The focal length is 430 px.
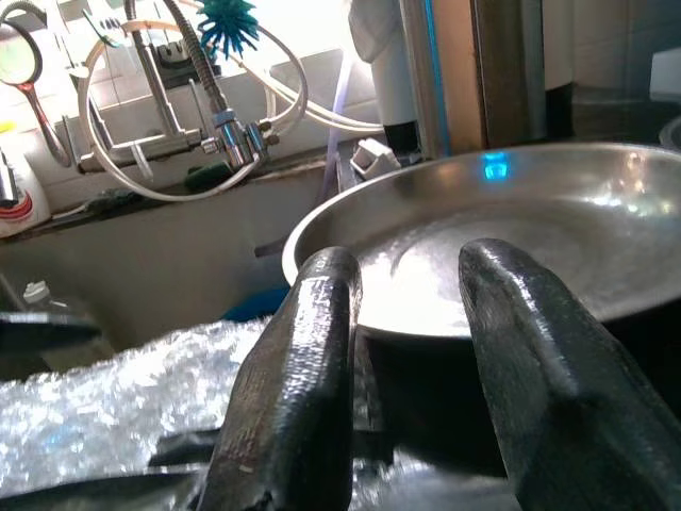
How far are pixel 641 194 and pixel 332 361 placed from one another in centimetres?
19.1

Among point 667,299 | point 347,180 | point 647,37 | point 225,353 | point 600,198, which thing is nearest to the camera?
point 667,299

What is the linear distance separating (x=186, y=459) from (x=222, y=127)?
1.046ft

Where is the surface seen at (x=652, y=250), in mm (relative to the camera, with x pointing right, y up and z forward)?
(123, -1, 166)

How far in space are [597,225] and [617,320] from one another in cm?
9.5

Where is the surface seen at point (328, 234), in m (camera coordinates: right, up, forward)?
(-0.008, 0.008, 0.239)

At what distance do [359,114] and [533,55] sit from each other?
0.875 ft

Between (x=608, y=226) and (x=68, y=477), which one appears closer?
(x=68, y=477)

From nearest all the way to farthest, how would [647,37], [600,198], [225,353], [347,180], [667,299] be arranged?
[667,299], [225,353], [600,198], [347,180], [647,37]

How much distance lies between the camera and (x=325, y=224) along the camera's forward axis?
242mm

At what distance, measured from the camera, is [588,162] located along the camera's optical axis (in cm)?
21.4

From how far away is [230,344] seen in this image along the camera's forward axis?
174 mm

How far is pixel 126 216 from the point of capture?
569mm

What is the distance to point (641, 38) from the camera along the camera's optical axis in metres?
0.529

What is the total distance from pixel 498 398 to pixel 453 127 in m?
0.307

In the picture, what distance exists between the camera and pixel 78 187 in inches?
24.23

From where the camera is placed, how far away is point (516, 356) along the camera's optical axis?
0.223 ft

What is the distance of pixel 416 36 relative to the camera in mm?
331

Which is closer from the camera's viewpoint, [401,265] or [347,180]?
[401,265]

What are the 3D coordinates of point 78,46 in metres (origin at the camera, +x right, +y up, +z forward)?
(-0.319, 0.244, 0.508)

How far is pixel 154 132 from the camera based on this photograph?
59.4 centimetres

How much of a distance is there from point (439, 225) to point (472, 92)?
151 mm

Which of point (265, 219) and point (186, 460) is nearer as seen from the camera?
point (186, 460)
